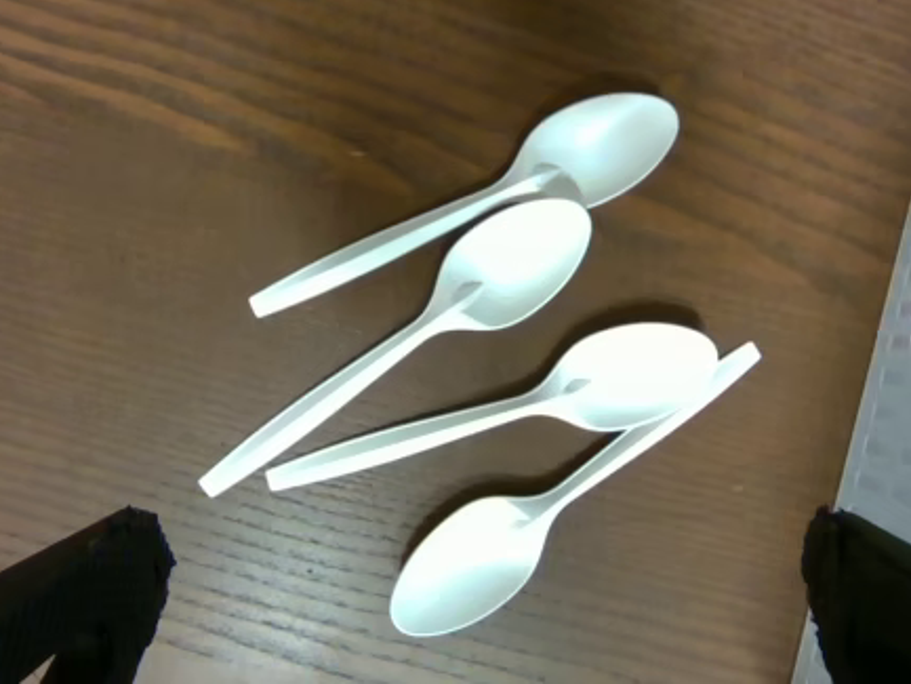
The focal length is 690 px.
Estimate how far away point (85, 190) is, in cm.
24.3
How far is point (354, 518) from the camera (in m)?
0.251
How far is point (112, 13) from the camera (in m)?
0.245
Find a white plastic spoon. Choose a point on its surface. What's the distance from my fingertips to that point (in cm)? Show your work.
Where the fingertips would meet: at (470, 548), depth ≈ 9.5 cm
White plastic spoon: at (512, 262), depth ≈ 24.8 cm
Ahead = object depth - fingertip depth = 24.8 - 9.5 = 15.3 cm
Right of the fingertips ≈ 1.4 cm
Down from the fingertips ≈ -5.0 cm
Total distance = sqrt(ahead^2 + right^2 + down^2) = sqrt(15.3^2 + 1.4^2 + (-5.0)^2) = 16.2 cm
